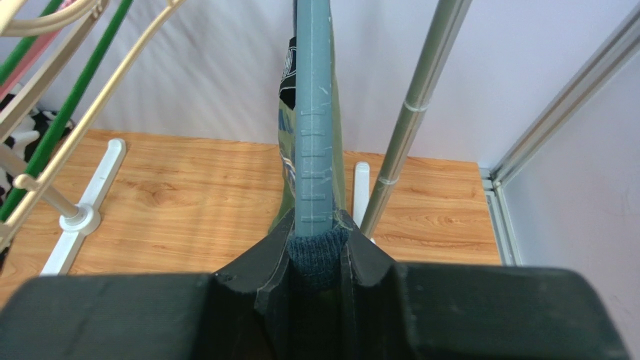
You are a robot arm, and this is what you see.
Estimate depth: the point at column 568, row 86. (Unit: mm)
I'd estimate 525mm.
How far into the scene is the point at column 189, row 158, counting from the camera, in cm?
Approximately 69.7cm.
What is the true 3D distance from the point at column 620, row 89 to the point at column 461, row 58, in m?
It comes to 0.222m.
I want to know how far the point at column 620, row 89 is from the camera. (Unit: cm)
It's 45.9cm away.
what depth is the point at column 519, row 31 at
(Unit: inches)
The depth is 18.2in.
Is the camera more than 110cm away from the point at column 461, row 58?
No.
